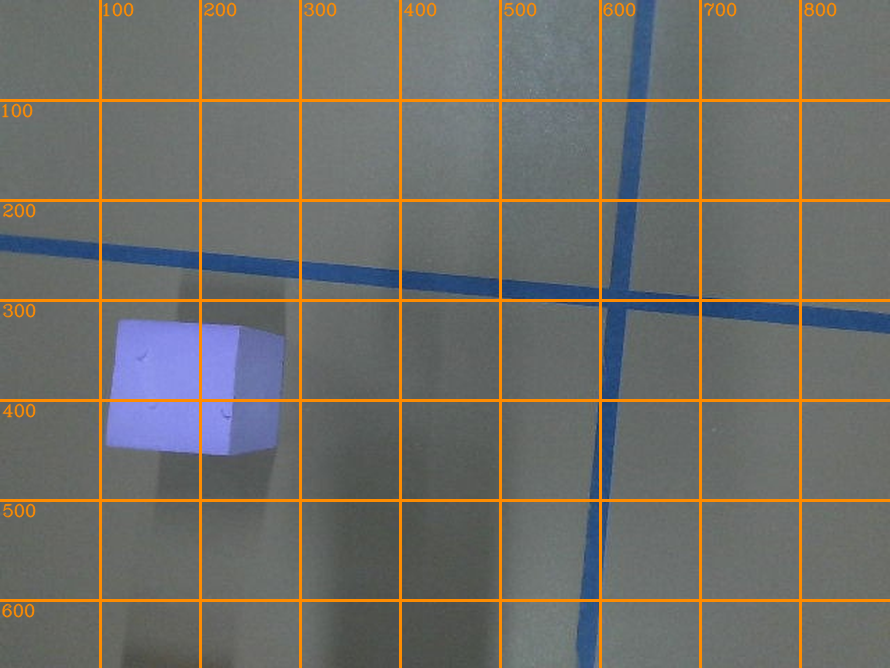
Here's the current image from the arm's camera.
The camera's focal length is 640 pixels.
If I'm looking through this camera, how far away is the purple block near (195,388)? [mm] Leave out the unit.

302

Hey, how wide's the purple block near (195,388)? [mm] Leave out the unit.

83

